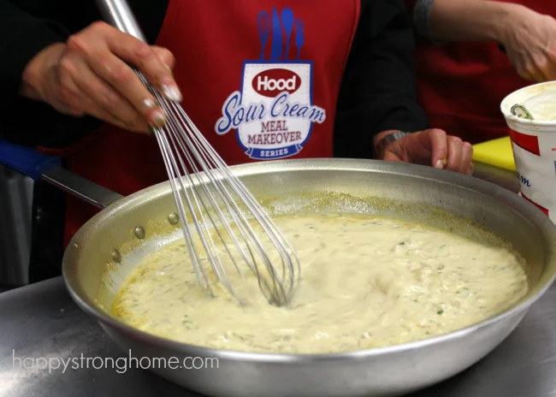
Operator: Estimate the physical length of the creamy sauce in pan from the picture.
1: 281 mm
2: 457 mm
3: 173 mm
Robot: 1
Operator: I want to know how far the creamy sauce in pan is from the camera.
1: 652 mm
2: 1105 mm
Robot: 1
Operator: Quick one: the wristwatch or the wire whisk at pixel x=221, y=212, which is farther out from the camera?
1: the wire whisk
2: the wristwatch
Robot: 2
